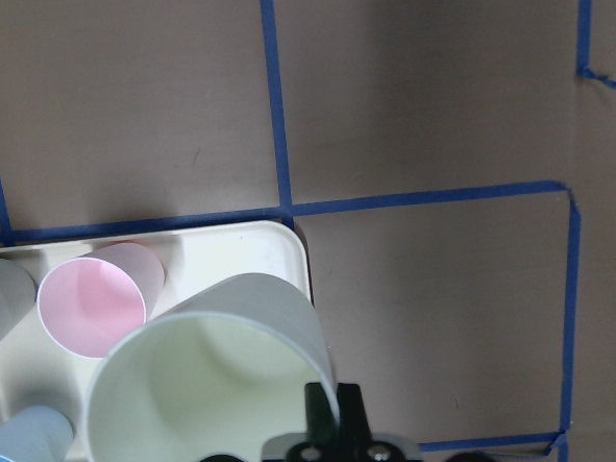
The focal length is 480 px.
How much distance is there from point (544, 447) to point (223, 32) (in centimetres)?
46.8

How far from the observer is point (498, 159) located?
39.6 cm

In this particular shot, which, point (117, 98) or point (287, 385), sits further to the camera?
point (117, 98)

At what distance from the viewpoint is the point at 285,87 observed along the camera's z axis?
0.383 metres

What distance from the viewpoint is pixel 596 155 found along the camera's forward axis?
396 mm

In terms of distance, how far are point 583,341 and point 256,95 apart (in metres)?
0.356

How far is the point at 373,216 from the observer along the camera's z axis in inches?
16.00

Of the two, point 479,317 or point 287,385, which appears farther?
point 479,317

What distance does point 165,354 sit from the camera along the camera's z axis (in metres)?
0.197

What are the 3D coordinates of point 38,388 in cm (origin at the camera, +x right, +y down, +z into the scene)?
(-24.8, 14.4, 43.7)

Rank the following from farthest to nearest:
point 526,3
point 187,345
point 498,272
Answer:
point 498,272, point 526,3, point 187,345

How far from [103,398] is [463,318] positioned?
0.334 meters

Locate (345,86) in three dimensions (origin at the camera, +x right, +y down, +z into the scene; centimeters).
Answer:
(2.9, -11.4, 38.3)

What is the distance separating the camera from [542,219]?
1.337 ft

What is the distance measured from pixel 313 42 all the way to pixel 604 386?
399mm

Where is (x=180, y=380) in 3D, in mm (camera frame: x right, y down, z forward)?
(-54, 63, 203)

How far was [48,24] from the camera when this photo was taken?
0.371 metres

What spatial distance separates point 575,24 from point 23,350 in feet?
1.753

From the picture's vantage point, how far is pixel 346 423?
13.0 cm

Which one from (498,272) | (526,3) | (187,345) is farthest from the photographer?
(498,272)

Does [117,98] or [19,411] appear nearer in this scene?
[117,98]

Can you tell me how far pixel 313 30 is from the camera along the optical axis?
1.226 ft

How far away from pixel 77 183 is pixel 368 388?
311 millimetres
